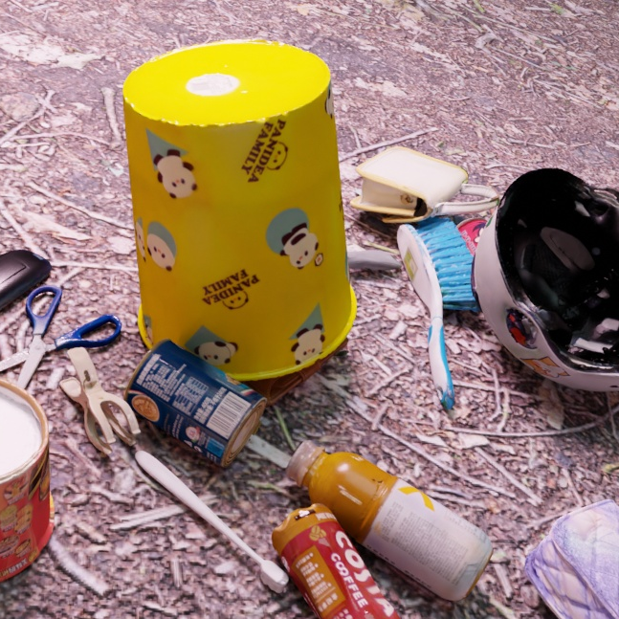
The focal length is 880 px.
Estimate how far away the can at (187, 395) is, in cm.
80.2
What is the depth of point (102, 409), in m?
0.776
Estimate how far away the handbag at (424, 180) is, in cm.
118.6
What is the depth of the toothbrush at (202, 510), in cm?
75.1
